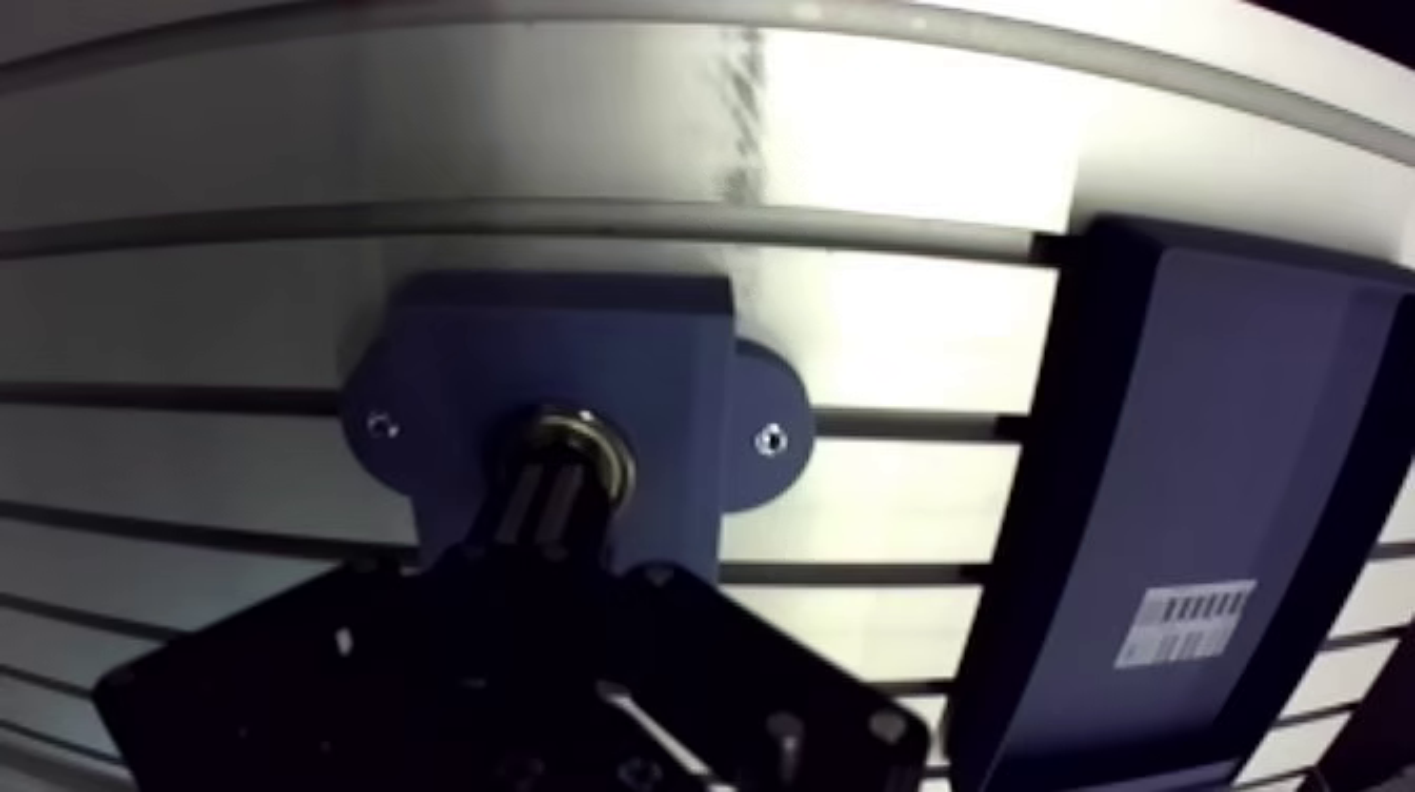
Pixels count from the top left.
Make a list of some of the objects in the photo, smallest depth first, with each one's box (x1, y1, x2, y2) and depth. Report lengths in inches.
metal ring: [526, 407, 636, 510]; 6.8 in
blue mounting block: [341, 272, 815, 579]; 6.9 in

